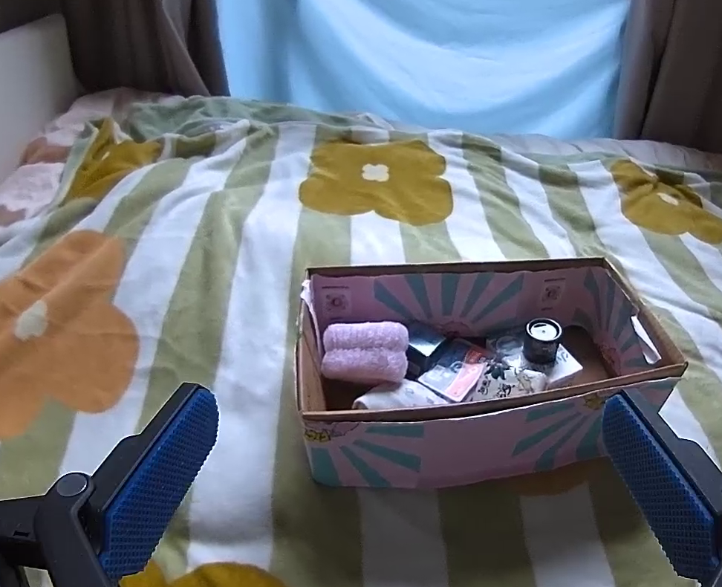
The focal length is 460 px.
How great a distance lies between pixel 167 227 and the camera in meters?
0.542

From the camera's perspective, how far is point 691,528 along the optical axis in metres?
0.059

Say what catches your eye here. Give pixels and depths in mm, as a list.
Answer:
- small black jar (543, 338): 408 mm
- pink rolled towel (365, 351): 400 mm

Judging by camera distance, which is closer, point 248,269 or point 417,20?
point 248,269

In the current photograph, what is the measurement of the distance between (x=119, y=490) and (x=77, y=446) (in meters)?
0.381

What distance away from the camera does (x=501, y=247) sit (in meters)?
0.617

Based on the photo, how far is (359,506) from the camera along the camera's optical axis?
352mm

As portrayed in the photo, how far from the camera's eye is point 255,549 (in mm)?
328

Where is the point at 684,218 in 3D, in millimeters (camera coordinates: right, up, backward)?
(580, 127, -670)

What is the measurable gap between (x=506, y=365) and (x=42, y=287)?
517mm

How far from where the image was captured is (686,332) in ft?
1.546

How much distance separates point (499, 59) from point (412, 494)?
1.057m

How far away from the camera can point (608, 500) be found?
1.123ft

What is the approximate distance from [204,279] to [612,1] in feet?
3.760

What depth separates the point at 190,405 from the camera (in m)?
0.103

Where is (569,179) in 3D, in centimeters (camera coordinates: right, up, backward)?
(38.7, 21.1, -77.5)

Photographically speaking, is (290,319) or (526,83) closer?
(290,319)

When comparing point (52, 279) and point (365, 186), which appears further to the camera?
point (365, 186)
